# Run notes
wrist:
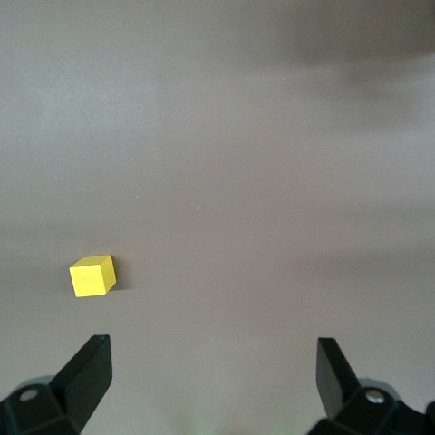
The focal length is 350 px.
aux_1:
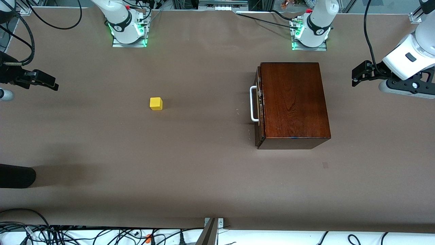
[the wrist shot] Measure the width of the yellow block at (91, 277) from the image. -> 6.6 cm.
